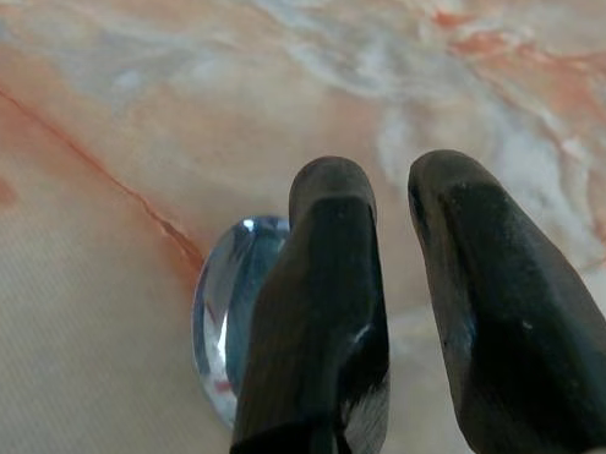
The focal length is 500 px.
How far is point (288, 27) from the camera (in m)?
0.212
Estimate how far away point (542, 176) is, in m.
0.190
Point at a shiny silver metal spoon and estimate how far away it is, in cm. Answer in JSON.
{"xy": [241, 260], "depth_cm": 13.3}
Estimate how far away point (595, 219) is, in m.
0.183
